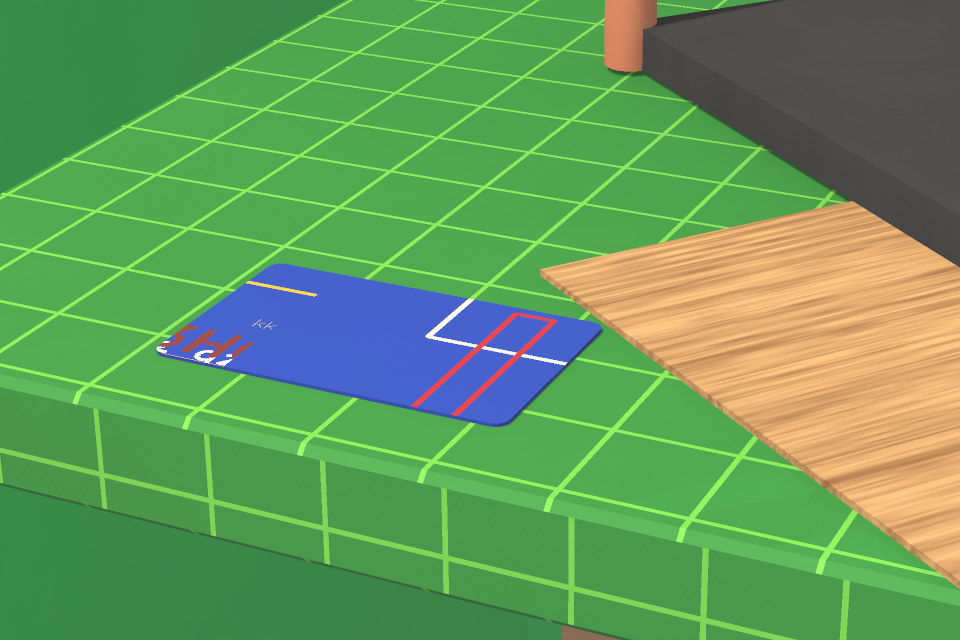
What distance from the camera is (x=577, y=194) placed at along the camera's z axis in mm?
594

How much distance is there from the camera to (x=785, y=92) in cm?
62.0

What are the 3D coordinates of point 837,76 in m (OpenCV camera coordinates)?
(0.097, -0.066, 0.631)

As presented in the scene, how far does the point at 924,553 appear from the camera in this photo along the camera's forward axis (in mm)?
427

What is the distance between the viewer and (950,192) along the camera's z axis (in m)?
0.55

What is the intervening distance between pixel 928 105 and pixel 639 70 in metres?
0.10

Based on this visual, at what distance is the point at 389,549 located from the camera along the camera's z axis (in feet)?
1.55

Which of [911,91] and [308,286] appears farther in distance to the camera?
[911,91]

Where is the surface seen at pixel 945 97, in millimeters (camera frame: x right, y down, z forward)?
(124, -59, 615)

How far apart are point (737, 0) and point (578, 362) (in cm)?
27.0

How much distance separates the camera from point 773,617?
1.430 ft

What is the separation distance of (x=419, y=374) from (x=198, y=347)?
0.169 feet

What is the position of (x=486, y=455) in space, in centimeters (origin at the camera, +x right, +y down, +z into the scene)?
(0.1, 2.7, 46.7)

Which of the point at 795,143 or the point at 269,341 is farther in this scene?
the point at 795,143

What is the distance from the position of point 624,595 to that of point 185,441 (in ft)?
0.33

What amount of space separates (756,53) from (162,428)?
9.42 inches

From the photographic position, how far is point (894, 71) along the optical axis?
0.63m

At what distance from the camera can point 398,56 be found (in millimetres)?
696

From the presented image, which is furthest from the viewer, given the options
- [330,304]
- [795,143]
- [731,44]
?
[731,44]

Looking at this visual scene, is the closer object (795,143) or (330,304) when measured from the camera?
(330,304)

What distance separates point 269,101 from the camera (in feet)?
2.17

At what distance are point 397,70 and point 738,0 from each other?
0.13 meters

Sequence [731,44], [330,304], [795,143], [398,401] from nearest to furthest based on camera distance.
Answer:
[398,401]
[330,304]
[795,143]
[731,44]
